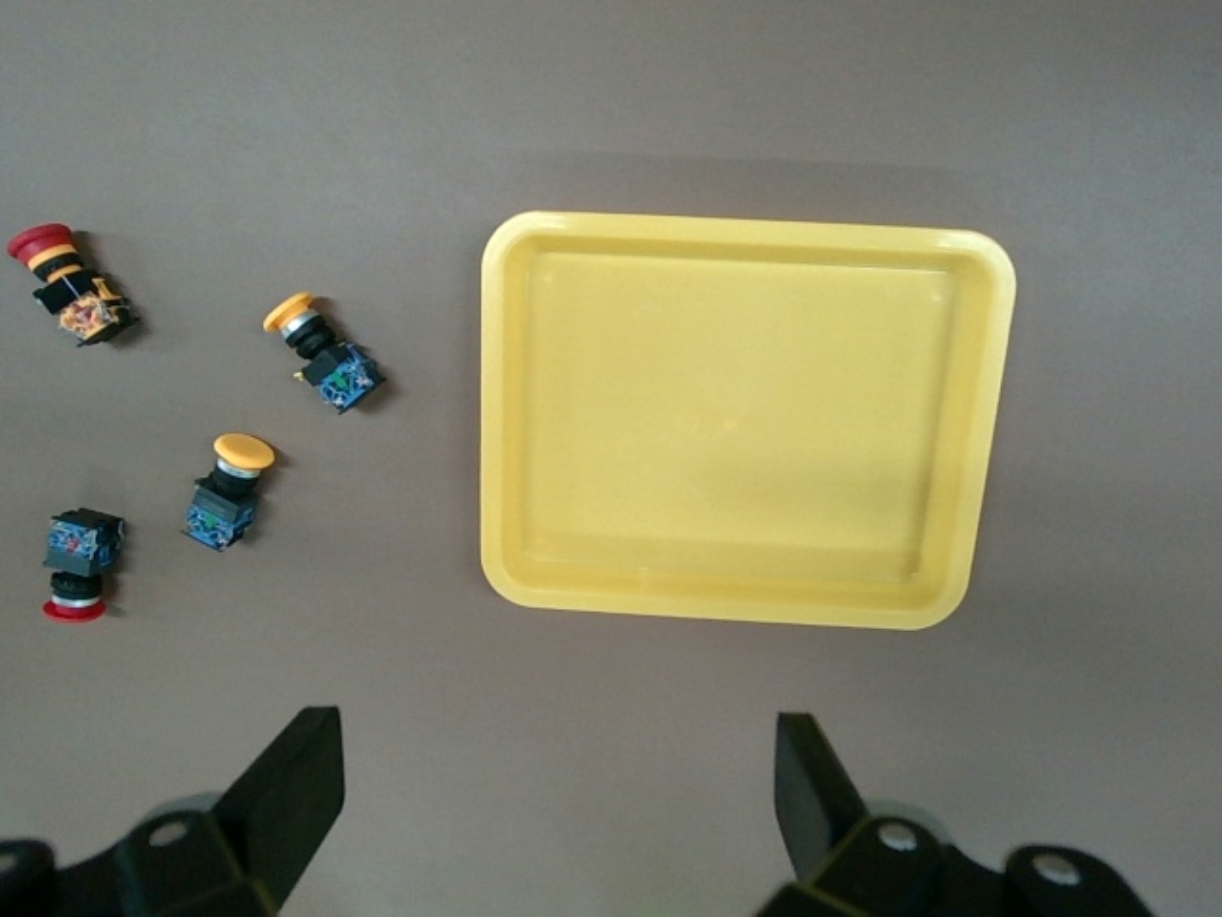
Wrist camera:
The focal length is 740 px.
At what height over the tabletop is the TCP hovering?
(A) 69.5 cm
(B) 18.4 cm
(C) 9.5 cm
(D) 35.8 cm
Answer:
(D)
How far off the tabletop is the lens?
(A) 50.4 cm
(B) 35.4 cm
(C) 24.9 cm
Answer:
(A)
